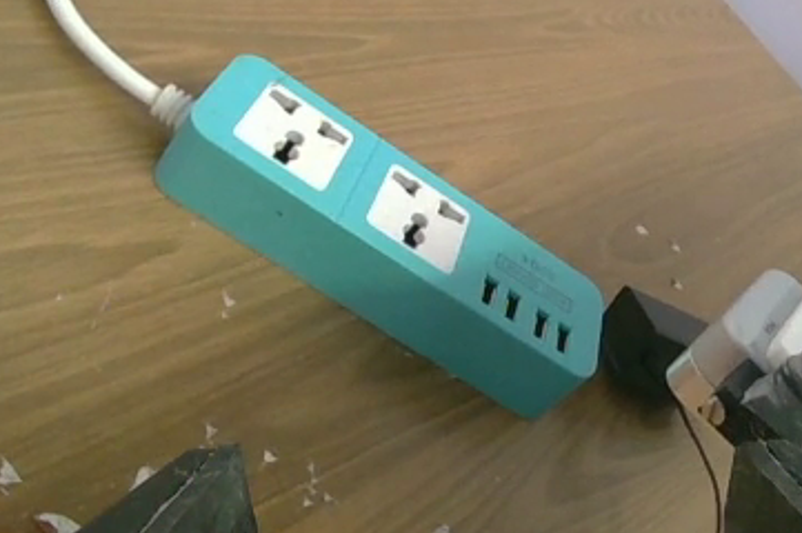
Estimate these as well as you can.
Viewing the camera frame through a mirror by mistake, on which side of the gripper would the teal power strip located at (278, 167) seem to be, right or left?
right

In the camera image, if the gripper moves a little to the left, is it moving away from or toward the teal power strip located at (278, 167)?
toward

